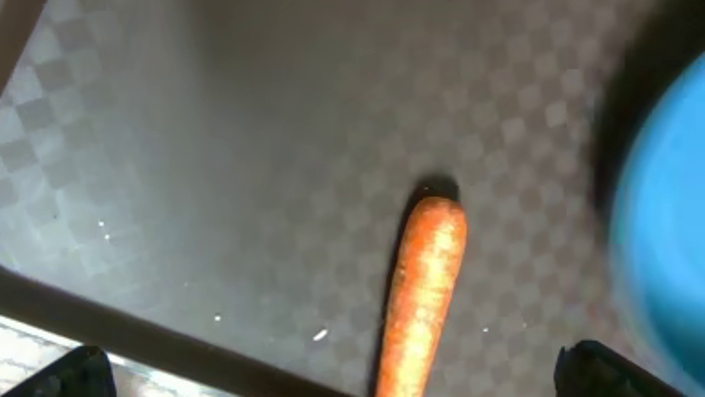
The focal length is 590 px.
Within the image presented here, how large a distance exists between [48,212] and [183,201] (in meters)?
0.054

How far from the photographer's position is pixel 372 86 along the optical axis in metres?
0.266

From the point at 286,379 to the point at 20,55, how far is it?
18.4 centimetres

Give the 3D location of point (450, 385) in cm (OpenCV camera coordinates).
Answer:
(5.1, 9.7, 31.6)

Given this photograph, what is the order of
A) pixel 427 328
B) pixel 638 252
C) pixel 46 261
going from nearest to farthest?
pixel 46 261
pixel 427 328
pixel 638 252

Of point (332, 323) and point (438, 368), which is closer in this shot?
point (332, 323)

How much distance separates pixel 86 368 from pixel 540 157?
255 mm

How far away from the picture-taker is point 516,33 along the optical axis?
280 millimetres

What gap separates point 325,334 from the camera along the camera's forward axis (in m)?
0.288

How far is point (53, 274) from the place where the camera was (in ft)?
0.809

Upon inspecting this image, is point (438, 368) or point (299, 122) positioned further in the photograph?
point (438, 368)

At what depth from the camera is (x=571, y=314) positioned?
1.074 feet

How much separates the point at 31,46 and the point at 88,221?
0.074 m

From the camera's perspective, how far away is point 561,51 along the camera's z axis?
0.289 meters

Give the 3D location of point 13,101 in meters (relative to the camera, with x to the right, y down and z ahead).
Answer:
(-0.134, -0.038, 0.227)

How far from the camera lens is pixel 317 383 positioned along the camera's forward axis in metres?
0.293

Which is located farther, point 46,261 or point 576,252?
point 576,252

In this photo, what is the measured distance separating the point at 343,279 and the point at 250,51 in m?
0.114

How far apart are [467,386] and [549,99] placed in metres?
0.155

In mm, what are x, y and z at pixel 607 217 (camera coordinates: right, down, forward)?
(136, 10, 320)

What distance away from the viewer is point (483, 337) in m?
0.315

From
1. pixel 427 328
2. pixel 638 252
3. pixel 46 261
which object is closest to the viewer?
pixel 46 261

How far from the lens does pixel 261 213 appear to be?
265 millimetres
